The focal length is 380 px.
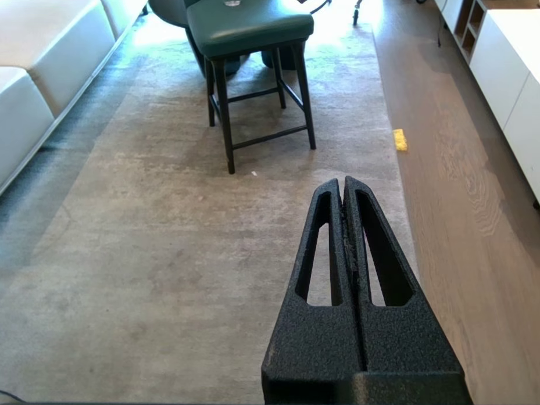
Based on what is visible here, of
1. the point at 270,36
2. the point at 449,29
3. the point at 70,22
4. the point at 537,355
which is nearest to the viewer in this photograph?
the point at 537,355

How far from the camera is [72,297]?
52.55 inches

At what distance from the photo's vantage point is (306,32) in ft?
4.328

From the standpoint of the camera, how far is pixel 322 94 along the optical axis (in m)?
2.051

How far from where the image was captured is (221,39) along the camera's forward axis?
1260 mm

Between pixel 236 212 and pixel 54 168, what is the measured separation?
0.889m

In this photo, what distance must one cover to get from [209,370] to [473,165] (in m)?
1.357

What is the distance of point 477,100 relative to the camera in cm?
192.8

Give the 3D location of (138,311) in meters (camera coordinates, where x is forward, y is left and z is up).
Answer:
(1.276, 0.425, -0.356)

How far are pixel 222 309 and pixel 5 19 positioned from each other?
1.796 metres

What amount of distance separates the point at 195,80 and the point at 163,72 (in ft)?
0.739

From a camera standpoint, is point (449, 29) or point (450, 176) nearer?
point (450, 176)

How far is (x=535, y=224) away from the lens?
136.0 centimetres

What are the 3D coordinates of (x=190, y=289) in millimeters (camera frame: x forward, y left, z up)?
(1310, 264, -296)

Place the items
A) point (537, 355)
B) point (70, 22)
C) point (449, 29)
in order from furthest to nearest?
point (449, 29) → point (70, 22) → point (537, 355)

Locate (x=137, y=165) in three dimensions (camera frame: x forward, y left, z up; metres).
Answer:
(1.770, 0.589, 0.167)

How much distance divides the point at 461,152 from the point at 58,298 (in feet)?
5.619

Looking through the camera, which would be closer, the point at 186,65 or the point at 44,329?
the point at 44,329

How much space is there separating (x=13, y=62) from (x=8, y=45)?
0.181m

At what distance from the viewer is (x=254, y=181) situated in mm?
1640

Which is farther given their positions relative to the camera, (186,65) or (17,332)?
(186,65)

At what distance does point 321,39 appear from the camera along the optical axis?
247.2cm

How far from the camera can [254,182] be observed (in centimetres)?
163.4
